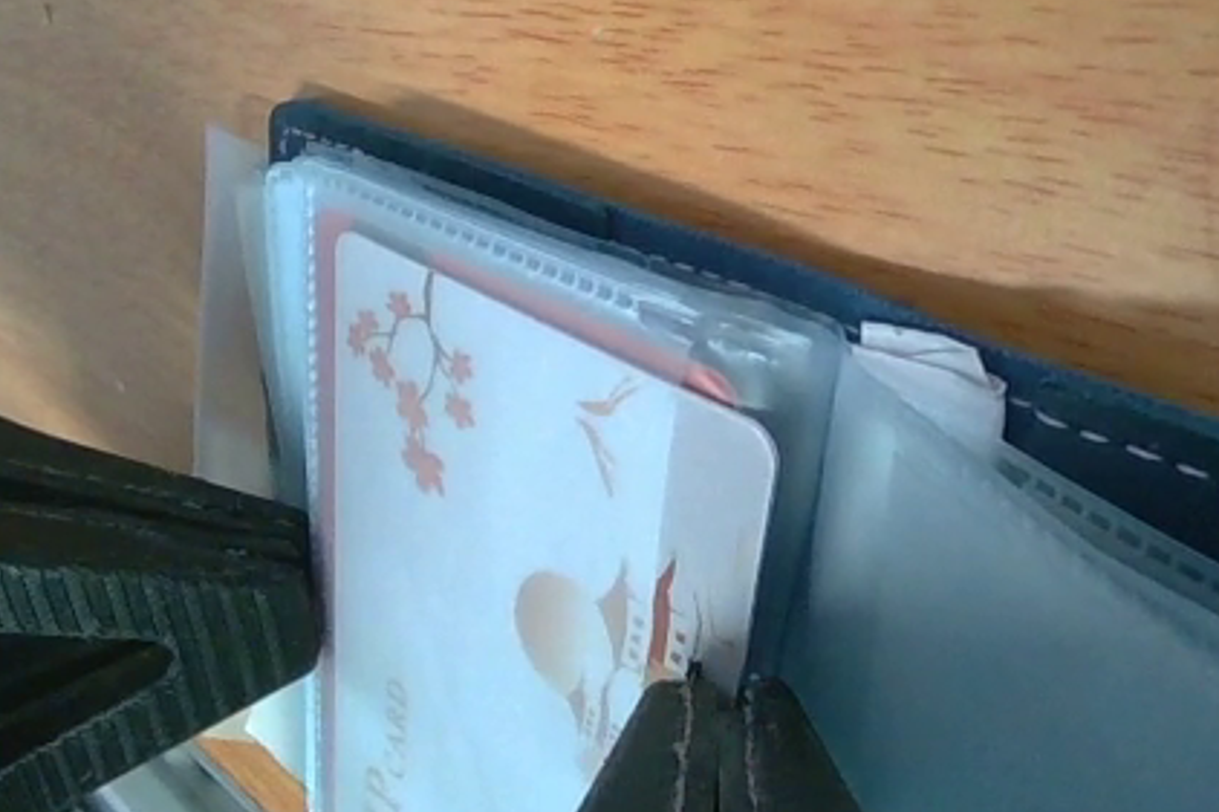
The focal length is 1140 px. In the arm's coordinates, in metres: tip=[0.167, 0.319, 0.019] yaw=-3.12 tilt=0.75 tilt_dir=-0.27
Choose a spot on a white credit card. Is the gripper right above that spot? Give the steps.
White credit card: at (541, 512)
Spot straight below the gripper: (794, 691)
Gap right in the picture ≈ -0.019 m
Gap up in the picture ≈ 0.016 m
Picture right, in the arm's axes = (cos(yaw), sin(yaw)) = (cos(-3.12), sin(-3.12)) = (-1.000, -0.022)
Picture up, in the arm's axes = (-sin(yaw), cos(yaw)) = (0.022, -1.000)
Move = gap right × picture right + gap up × picture up = -0.019 × (-1.000, -0.022) + 0.016 × (0.022, -1.000) = (0.019, -0.016) m
Goal = tip + move = (0.167, 0.319) + (0.019, -0.016) = (0.186, 0.303) m
Distance to move = √(0.019² + (-0.016)²) = 0.025 m
Lined up (within 0.02 m)? 0.025 ≥ 0.02, so no
